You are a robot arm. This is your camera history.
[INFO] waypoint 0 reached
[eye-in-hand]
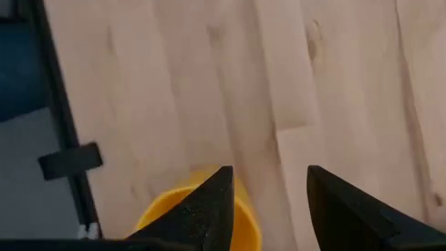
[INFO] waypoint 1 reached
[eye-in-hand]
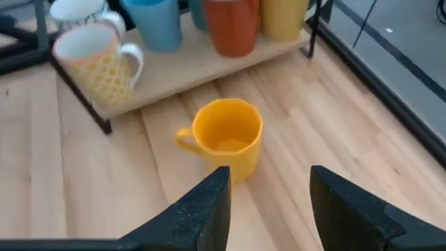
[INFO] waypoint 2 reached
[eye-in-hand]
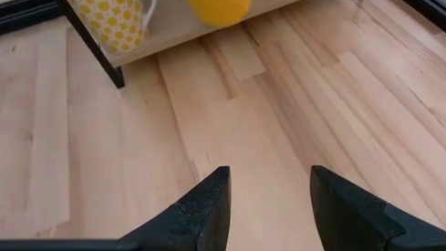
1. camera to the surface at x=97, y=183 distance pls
13.7 in.
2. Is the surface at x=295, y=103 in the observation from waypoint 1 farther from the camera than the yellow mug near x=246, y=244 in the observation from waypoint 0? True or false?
True.
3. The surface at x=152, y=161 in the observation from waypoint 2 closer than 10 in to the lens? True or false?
False.
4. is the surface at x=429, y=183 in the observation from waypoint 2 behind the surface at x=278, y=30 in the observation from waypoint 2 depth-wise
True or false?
False.
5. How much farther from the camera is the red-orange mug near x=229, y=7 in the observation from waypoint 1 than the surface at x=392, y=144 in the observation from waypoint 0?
6.2 in.
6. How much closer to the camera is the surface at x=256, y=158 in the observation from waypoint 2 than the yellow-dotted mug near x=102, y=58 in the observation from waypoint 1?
2.8 in.
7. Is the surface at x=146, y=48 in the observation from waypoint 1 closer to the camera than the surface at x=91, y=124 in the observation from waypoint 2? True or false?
False.
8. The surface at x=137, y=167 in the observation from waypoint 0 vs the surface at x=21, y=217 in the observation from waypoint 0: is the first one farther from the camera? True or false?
False.
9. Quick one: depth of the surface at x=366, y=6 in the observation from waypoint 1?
79.2 in.
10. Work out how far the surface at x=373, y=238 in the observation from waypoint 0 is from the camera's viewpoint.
2.3 in.
